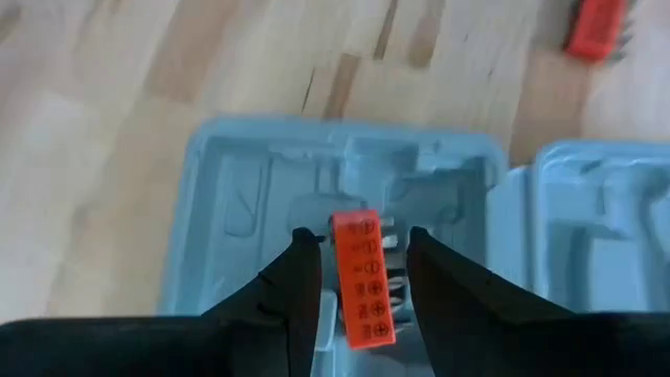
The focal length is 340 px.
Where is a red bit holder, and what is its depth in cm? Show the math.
Location: (360, 278)
Opposite edges: (354, 210), (371, 346)
Apparent size = √((371 − 354)² + (346 − 210)²) = 137 px
Actual size ≈ 4.8 cm
Depth = focal length × actual size ÷ apparent size = 340 × 4.8 ÷ 137 = 11.9 cm
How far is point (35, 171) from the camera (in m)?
0.15
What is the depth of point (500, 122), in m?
0.15
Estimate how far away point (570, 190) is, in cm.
14.0
